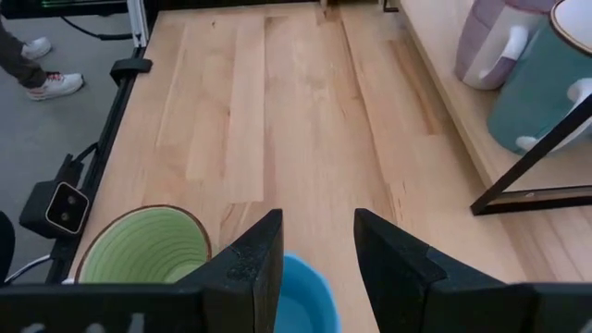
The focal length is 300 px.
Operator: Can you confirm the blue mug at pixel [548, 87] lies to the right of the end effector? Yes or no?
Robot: Yes.
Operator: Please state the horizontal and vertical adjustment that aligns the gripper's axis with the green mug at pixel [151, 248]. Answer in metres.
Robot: 0.126m to the left / 0.088m down.
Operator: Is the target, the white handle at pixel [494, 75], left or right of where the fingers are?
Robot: Right.
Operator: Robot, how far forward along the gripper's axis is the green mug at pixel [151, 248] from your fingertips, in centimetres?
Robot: ~10.6cm.
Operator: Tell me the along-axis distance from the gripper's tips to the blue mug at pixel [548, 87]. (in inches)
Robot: ~6.2in.
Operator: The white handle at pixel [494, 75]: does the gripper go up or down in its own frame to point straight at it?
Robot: Up.
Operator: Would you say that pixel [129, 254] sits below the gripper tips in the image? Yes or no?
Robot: Yes.
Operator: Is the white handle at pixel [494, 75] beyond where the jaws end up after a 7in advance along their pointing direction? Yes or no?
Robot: Yes.
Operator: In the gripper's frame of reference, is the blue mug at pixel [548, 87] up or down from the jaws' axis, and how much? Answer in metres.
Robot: 0.033m up.
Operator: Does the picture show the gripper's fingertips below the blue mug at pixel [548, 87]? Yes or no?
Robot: Yes.
